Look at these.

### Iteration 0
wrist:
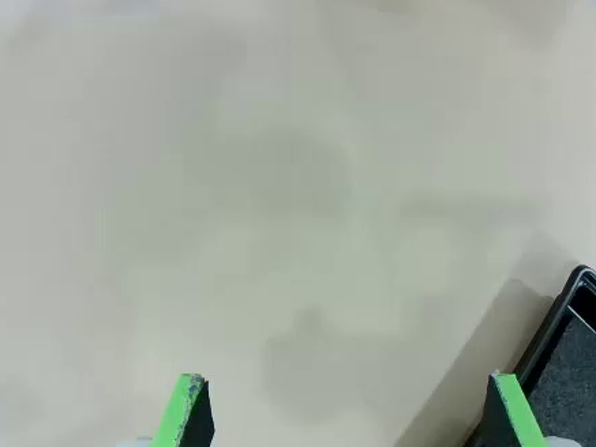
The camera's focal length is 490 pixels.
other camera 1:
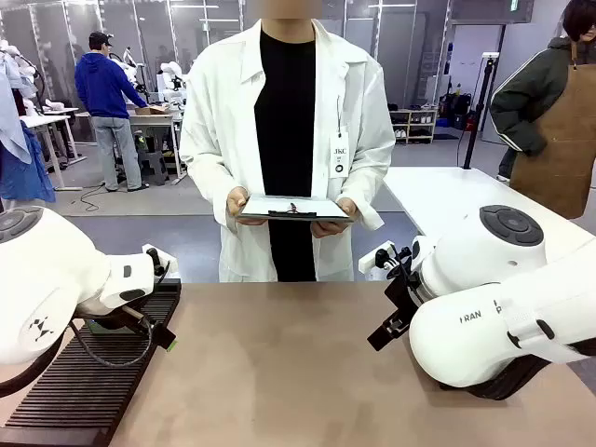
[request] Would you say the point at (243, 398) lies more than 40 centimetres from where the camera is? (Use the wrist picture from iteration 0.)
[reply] No
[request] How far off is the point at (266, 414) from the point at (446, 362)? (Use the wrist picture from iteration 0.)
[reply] 10.1 centimetres

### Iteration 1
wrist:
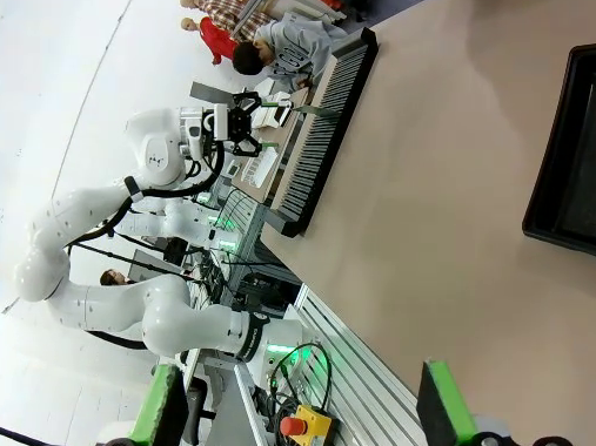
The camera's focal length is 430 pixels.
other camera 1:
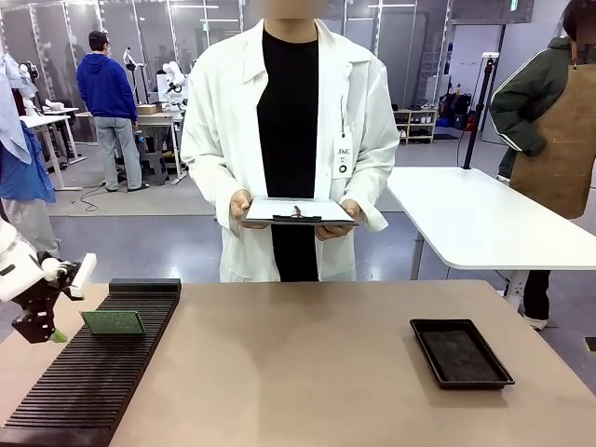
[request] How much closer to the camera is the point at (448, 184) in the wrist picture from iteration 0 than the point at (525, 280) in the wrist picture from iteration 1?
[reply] 6.8 centimetres
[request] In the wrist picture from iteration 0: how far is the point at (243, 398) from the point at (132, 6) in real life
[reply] 23.8 centimetres
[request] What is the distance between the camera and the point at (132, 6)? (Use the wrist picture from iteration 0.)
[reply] 27.3 centimetres
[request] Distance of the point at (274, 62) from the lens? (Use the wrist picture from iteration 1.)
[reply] 250.6 centimetres
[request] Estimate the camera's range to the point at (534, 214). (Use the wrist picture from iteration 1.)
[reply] 32.2 centimetres
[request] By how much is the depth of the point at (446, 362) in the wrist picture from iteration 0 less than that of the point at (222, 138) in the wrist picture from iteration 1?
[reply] 63.1 centimetres
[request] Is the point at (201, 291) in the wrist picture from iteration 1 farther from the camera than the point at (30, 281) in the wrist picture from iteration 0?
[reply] Yes
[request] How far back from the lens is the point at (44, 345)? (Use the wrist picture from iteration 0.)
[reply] 23.4 centimetres
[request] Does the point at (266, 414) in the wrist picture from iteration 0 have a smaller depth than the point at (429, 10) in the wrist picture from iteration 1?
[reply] Yes
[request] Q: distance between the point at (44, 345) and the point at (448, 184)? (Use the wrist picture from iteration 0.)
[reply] 24.1 centimetres
